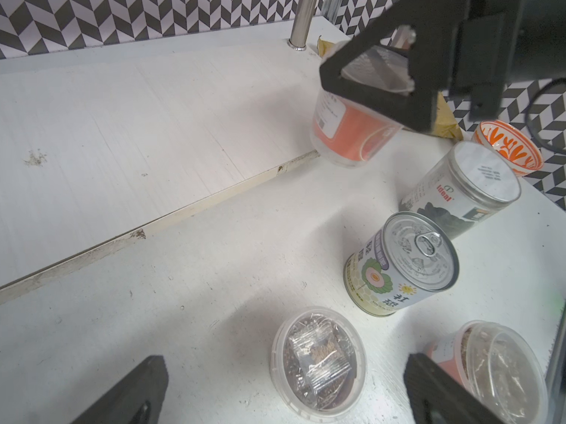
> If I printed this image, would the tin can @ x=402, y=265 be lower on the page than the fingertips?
Nope.
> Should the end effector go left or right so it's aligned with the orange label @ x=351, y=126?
Right for the orange label @ x=351, y=126.
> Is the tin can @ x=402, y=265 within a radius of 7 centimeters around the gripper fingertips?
nope
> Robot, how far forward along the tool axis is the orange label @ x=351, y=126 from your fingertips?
The orange label @ x=351, y=126 is 152 millimeters ahead.
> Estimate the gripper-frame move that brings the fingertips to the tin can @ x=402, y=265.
It's 109 millimeters right, 41 millimeters down and 110 millimeters forward.
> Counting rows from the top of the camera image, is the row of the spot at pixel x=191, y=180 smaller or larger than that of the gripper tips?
The row number is smaller for the spot at pixel x=191, y=180.
